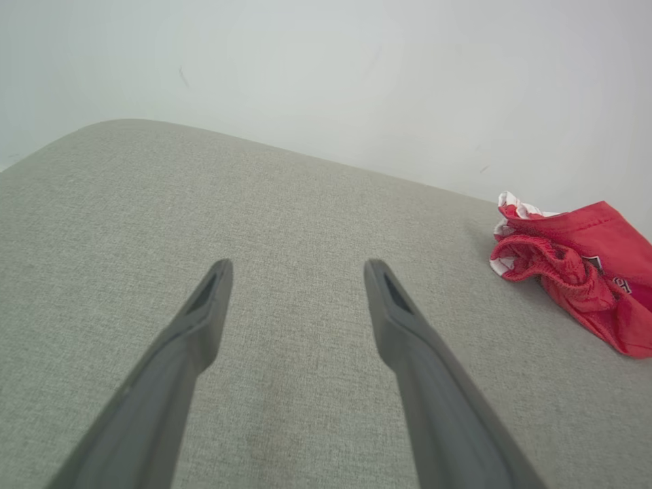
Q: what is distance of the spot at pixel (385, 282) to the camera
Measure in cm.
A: Around 9.4 centimetres
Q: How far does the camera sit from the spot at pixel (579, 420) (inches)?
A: Around 9.1 inches
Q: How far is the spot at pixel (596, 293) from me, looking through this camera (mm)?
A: Around 283 millimetres
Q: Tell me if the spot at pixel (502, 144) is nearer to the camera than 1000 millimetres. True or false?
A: True
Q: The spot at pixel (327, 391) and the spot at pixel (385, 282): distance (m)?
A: Around 0.130 metres
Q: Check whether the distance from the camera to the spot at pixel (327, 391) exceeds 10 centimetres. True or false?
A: True
